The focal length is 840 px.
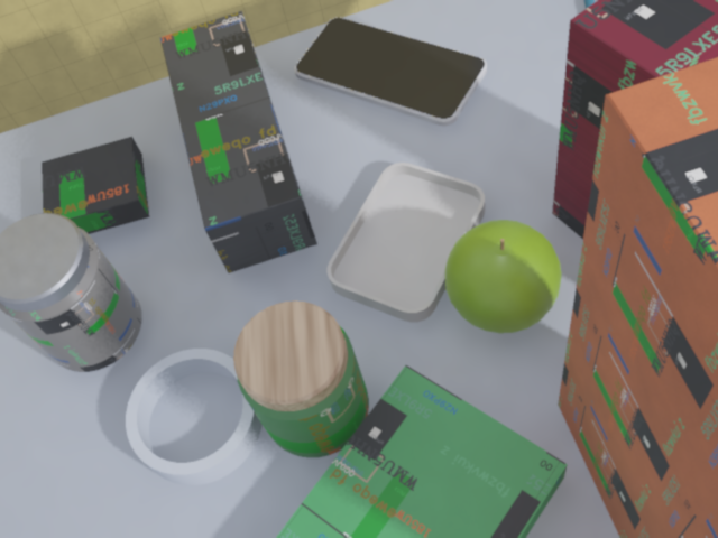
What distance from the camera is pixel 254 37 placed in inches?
46.20

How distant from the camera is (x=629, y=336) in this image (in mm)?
374

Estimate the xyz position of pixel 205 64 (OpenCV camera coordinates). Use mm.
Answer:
(-126, -168, 688)

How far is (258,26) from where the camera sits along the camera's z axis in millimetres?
1160

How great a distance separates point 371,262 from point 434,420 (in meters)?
0.146

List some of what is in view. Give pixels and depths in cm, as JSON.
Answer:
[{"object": "jar", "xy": [301, 378], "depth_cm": 49.6}, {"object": "box", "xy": [97, 186], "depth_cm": 68.8}]

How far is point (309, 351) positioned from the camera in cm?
50.4

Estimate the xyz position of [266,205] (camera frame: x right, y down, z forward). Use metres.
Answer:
(-0.067, -0.046, 0.605)

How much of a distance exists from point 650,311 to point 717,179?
7.2 cm

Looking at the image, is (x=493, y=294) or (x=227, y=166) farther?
(x=227, y=166)

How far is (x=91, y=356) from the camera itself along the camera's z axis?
60.5cm

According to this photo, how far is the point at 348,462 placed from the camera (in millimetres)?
537

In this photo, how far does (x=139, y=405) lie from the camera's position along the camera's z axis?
58.4 cm

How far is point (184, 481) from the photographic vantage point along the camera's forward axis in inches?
22.26

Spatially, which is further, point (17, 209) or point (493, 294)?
point (17, 209)

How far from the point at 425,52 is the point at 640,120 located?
45.7 cm

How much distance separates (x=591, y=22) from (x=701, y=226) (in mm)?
234

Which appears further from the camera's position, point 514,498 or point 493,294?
point 493,294
